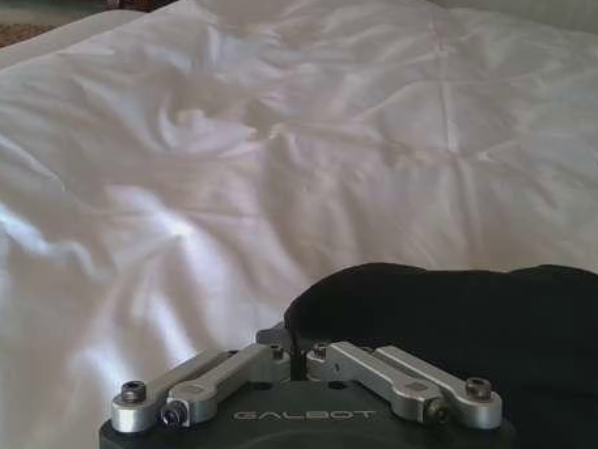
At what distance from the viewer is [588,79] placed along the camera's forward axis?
91.0 cm

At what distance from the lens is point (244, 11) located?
0.924 meters

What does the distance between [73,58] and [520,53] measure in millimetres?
848

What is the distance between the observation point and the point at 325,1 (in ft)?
3.807

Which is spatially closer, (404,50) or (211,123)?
(211,123)

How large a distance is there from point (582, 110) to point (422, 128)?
0.309m

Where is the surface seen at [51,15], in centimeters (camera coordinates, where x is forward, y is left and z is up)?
(286.8, 143.2, 121.6)

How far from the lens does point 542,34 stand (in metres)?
1.209

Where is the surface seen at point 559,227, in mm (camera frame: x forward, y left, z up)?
(458, -222, -2)

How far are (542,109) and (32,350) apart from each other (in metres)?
0.696

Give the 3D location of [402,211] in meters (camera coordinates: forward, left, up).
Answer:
(0.422, -0.082, 0.011)

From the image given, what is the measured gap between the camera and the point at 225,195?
38.5 centimetres

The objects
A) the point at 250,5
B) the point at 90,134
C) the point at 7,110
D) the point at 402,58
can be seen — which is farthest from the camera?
the point at 250,5

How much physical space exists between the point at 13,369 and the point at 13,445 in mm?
41

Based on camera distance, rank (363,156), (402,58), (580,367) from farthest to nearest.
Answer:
1. (402,58)
2. (363,156)
3. (580,367)

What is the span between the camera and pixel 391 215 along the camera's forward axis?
0.414 meters

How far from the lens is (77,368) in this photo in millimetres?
247

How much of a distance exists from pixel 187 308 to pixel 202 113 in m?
0.299

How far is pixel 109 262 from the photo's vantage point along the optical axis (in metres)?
0.320

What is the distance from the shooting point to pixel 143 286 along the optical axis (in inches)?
11.91

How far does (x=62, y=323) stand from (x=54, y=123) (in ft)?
0.633

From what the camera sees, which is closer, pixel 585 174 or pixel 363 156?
pixel 363 156

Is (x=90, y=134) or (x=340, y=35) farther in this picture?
(x=340, y=35)
